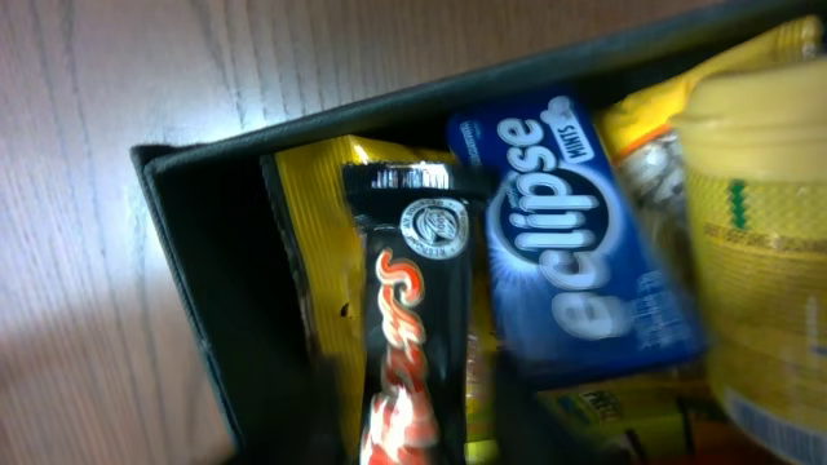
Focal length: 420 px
Q1. To grab the yellow packet near column 310, row 246, do I steer left or right?
A1. left

Q2. how far ahead along the gripper direction is the yellow packet near column 310, row 246
[mm] Just the number.
A2. 35

Q3. What's the spacing between the jaw tips and the yellow tub near column 763, row 233 in mm? Just the number.
A3. 80

Q4. To have my jaws aim straight at the yellow packet near column 310, row 246, which way in my camera view: up or down?
A4. up

